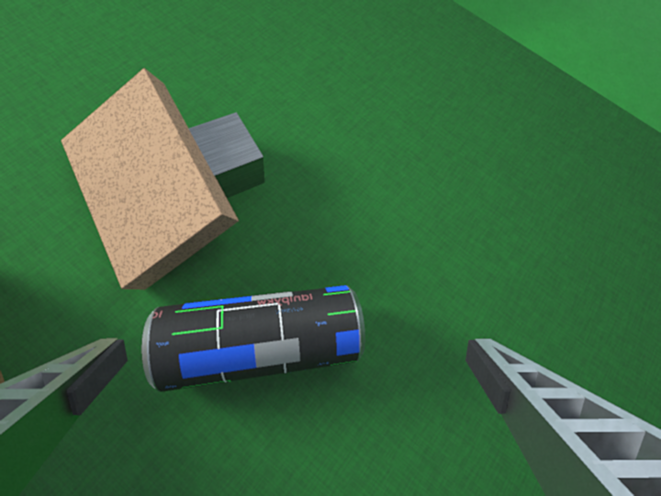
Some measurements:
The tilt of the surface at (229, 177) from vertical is 0°.
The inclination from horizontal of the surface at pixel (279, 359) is 47°.
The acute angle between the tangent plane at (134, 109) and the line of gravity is 62°.
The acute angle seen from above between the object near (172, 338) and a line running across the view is 9°.
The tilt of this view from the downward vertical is 24°.
